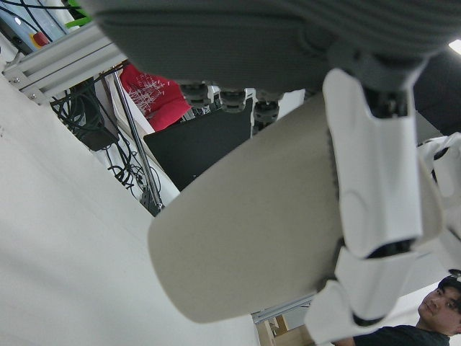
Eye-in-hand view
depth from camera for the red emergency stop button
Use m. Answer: ~0.710m
